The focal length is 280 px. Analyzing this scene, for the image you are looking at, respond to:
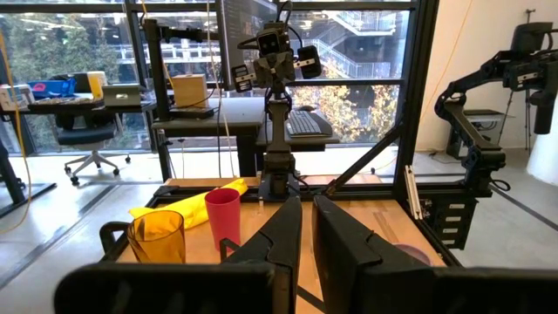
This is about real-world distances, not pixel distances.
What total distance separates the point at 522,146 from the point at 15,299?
16.942 feet

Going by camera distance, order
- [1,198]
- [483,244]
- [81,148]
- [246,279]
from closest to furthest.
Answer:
[246,279], [483,244], [1,198], [81,148]

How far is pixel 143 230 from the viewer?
51.7 cm

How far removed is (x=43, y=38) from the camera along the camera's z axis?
3.069 metres

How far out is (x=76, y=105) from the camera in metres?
2.009

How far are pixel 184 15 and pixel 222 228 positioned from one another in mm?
2814

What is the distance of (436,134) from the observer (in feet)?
11.676

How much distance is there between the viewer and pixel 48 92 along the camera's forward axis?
7.449 feet

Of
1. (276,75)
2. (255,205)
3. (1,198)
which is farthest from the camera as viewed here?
(1,198)

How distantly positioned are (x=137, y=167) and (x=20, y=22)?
1.926m

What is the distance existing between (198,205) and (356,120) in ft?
10.068

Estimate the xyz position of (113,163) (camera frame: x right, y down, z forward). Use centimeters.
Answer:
(-207.0, 4.3, 346.3)

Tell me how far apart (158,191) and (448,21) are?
355.8 cm

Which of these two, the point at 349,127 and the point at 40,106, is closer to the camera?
the point at 40,106

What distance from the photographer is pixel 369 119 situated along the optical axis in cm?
354.3

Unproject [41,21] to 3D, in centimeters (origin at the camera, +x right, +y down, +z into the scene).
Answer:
(-258.6, -149.4, 301.3)

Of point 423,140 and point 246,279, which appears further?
point 423,140

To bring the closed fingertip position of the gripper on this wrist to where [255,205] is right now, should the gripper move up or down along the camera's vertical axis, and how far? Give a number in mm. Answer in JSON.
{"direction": "down", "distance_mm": 116}

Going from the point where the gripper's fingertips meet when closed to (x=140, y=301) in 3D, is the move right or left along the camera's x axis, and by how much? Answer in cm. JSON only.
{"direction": "left", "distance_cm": 2.8}

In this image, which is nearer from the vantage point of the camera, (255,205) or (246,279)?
(246,279)

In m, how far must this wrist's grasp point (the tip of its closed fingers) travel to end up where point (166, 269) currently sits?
0.079

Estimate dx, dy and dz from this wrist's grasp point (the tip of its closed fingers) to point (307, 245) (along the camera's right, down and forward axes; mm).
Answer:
(51, 182, 554)

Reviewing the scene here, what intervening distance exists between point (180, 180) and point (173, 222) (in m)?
0.495

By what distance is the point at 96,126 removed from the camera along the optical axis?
3.098m

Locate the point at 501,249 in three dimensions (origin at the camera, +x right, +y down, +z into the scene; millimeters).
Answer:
(1510, 615, 1911)

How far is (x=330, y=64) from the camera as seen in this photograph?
10.971ft

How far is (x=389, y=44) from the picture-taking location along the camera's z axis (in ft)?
10.769
